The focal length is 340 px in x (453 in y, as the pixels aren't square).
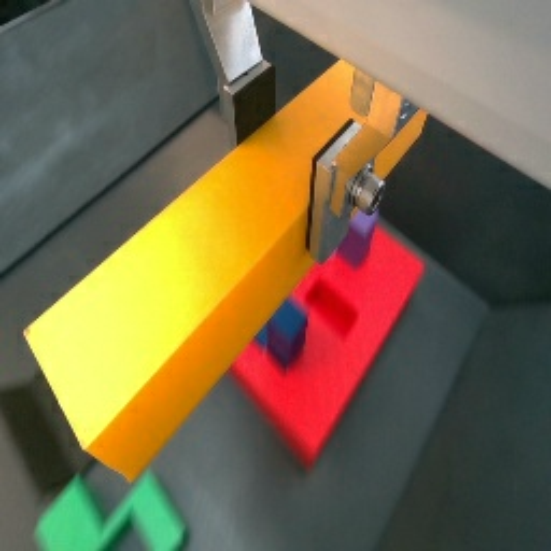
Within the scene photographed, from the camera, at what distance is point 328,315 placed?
446 mm

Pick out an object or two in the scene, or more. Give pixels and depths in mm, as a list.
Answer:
- red board (323, 399): 353 mm
- purple post (356, 239): 391 mm
- blue post (287, 330): 328 mm

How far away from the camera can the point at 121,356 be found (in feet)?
0.336

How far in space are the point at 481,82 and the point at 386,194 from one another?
1.535 ft

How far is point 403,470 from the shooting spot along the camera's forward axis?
1.231 feet

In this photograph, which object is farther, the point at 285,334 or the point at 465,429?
the point at 465,429

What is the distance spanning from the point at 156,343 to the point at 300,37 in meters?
0.520

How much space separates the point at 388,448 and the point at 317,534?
0.355 ft

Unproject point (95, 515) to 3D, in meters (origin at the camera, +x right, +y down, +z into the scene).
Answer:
(-0.174, 0.181, 0.333)

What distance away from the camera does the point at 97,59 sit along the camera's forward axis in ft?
1.749

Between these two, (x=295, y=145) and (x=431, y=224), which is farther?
(x=431, y=224)

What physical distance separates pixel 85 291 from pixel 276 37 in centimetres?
54.5

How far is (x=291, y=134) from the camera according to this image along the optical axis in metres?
0.154

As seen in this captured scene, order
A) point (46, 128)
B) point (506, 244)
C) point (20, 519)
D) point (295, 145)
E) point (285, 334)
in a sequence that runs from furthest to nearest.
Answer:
point (46, 128) > point (506, 244) > point (20, 519) > point (285, 334) > point (295, 145)

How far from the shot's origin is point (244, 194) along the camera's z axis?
0.136 m

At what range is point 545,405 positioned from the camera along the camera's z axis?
0.326m

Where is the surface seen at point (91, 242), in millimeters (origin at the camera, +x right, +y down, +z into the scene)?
(-272, -38, 510)

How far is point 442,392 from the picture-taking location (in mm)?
412
